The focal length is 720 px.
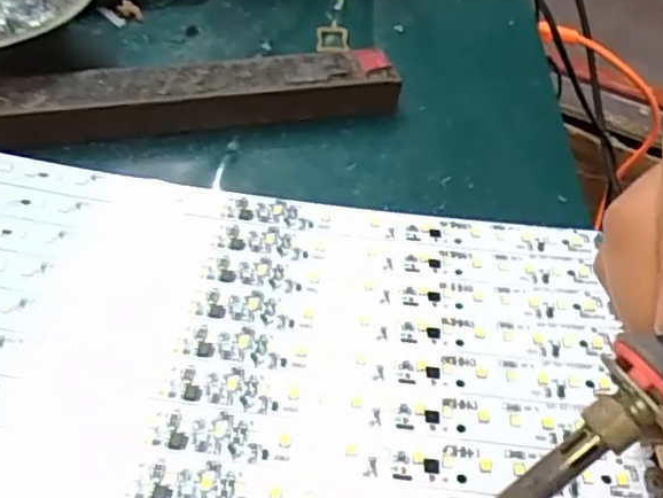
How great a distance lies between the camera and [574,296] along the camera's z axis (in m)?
0.265

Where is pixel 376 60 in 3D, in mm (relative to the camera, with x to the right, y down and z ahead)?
(23, -95, 367)

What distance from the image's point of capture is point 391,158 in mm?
337

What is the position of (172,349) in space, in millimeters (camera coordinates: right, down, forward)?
(-53, 33, 240)

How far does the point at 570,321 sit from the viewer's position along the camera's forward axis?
0.257m

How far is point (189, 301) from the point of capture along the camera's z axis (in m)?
0.256

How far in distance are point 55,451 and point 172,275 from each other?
0.250 ft

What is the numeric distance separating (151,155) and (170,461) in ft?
0.550

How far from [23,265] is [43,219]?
2.5cm

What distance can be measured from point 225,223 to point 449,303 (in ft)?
0.305

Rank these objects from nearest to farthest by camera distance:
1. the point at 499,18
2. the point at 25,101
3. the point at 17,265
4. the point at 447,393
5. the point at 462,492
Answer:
the point at 462,492, the point at 447,393, the point at 17,265, the point at 25,101, the point at 499,18

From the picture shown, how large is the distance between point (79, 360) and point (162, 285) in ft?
0.137

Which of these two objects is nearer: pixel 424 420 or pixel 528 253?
pixel 424 420

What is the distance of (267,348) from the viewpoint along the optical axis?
0.243 m

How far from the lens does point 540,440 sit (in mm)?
222

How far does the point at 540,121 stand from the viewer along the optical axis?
14.66 inches

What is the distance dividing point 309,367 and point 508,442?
6.7cm

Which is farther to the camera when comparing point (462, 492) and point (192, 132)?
point (192, 132)

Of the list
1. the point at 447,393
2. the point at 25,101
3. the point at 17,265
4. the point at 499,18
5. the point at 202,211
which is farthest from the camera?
the point at 499,18

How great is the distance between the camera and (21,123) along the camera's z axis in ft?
1.059

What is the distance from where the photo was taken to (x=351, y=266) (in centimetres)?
27.4

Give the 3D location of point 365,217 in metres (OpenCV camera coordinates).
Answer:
(0.014, -0.013, 0.294)

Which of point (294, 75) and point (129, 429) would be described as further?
point (294, 75)
